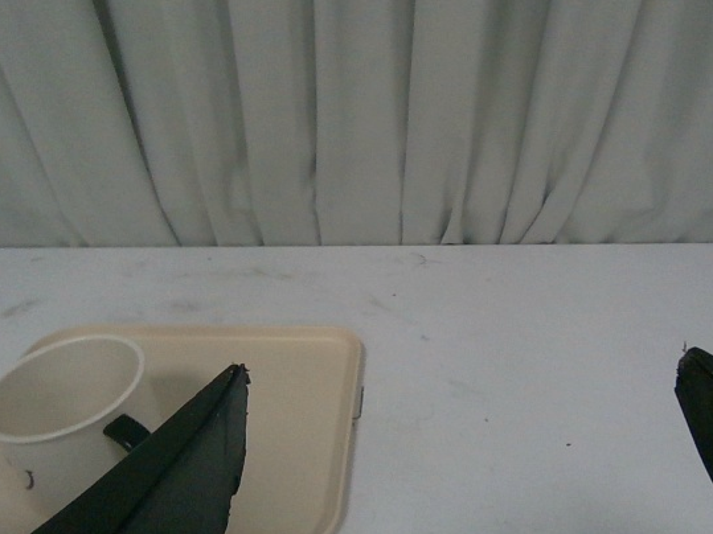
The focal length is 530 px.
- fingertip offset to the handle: 0.161 m to the left, 0.165 m down and 0.126 m forward.
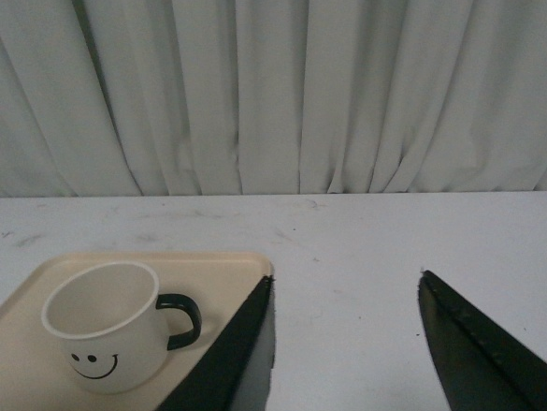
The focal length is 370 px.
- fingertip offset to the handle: 0.110 m to the left, 0.173 m down and 0.159 m forward.
